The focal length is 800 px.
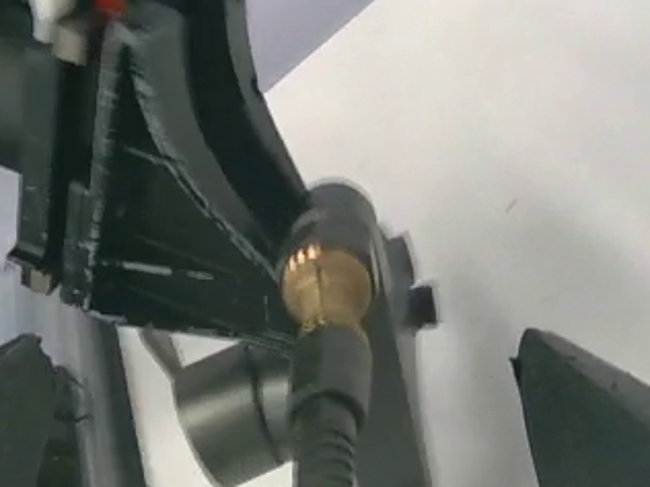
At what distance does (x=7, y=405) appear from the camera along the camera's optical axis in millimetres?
123

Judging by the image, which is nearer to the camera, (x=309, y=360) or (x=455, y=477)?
(x=309, y=360)

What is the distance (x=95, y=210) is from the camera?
0.757ft

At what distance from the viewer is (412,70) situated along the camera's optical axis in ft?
1.898

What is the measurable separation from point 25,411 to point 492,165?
37.9 cm

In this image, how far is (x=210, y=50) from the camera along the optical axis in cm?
25.7

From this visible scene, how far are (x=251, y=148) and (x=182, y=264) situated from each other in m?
0.049

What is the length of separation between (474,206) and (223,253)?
247 millimetres

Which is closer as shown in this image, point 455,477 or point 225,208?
point 225,208

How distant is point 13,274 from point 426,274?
46.7 cm

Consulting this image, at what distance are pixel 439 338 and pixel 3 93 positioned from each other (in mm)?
262

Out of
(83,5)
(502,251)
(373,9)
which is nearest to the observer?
(83,5)

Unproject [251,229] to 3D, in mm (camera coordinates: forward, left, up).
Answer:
(240, 22, 4)

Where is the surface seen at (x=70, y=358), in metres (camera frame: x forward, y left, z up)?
(0.604, 0.194, -0.088)

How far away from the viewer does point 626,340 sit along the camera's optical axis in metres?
0.361

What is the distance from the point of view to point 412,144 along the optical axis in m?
0.528

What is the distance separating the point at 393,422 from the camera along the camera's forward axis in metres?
0.277

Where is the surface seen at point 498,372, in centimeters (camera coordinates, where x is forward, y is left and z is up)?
(38.7, -8.3, -6.2)

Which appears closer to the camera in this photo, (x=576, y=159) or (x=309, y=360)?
(x=309, y=360)

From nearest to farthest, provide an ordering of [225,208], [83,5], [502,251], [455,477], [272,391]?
[83,5], [225,208], [272,391], [455,477], [502,251]

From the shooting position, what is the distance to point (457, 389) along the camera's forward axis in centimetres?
39.4

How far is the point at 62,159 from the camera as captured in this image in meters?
0.227

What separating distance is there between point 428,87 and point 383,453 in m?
0.329
